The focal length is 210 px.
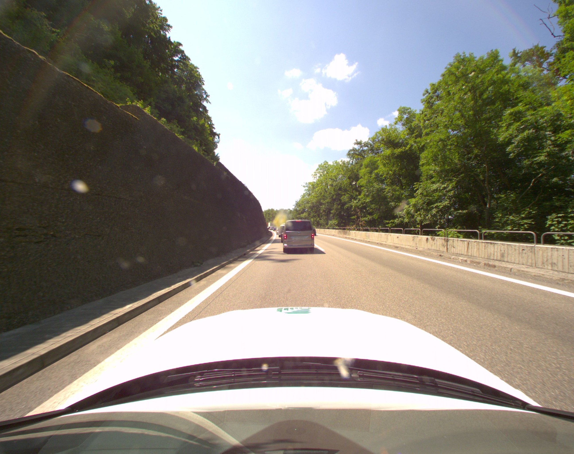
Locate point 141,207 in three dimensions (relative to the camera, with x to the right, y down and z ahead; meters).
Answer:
(-4.21, -0.50, 6.04)

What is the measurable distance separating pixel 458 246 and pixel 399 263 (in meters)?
3.69

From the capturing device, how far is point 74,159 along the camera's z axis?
4.45 metres

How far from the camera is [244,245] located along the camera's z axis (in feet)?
50.6

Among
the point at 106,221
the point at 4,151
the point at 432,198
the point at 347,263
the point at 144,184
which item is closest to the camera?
the point at 4,151

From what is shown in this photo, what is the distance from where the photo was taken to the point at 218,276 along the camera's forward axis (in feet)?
21.6

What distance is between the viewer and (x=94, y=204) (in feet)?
15.2

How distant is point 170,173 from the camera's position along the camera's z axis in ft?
27.0

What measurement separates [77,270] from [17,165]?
6.19 feet

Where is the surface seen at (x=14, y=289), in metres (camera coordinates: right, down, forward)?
(-3.90, 0.89, 3.04)

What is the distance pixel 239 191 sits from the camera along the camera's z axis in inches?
853

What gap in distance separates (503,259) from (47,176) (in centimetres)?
1273

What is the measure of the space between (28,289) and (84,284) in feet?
2.80

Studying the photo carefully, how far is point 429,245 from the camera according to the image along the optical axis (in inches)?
467

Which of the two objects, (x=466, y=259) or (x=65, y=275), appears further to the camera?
(x=466, y=259)

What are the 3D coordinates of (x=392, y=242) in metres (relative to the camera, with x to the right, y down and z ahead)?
(7.64, 1.22, 16.12)

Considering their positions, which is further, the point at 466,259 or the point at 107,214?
the point at 466,259

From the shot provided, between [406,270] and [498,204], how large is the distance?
1011 centimetres

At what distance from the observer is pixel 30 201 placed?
352cm

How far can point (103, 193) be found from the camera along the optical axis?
4.95 meters

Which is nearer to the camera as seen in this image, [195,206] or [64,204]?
[64,204]

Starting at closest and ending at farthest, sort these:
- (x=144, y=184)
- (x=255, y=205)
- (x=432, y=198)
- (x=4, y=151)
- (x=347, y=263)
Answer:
(x=4, y=151) → (x=144, y=184) → (x=347, y=263) → (x=432, y=198) → (x=255, y=205)

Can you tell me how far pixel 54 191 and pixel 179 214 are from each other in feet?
13.2
